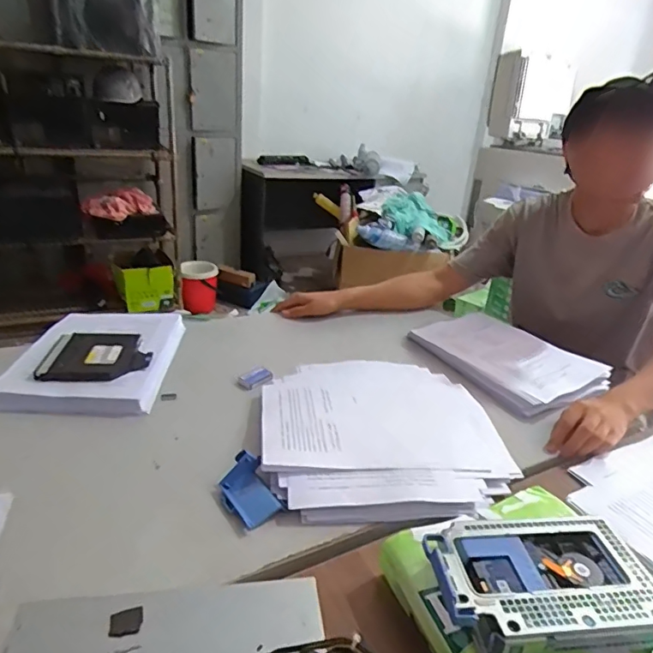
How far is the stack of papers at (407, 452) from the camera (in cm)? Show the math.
Opposite edges: (261, 468), (512, 456)
Physical size ≈ 35.9 cm
Size in pixels = √((512 - 261)² + (468 - 456)²) = 251 px
Focal length ≈ 510 px
Distance from the camera = focal length × physical size / size in pixels = 510 × 35.9 / 251 = 72.9 cm
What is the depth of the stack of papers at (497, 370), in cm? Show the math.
Opposite edges: (416, 328), (581, 397)
Physical size ≈ 32.7 cm
Size in pixels = √((581 - 416)² + (397 - 328)²) = 179 px
Distance from the camera = focal length × physical size / size in pixels = 510 × 32.7 / 179 = 93.2 cm
